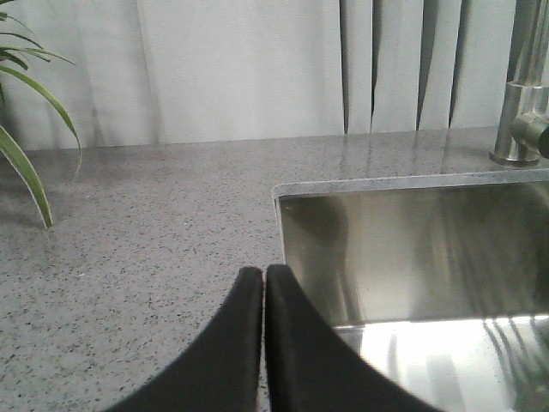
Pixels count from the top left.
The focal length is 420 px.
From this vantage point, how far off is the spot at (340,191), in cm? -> That's 47.8 centimetres.
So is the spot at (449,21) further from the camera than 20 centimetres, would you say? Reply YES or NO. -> YES.
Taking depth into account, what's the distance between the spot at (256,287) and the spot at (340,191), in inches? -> I get 15.3 inches.
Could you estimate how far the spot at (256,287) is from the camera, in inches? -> It's roughly 4.0 inches from the lens.
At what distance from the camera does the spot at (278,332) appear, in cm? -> Estimated at 8.4 centimetres.
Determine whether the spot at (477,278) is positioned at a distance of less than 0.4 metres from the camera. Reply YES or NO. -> NO.
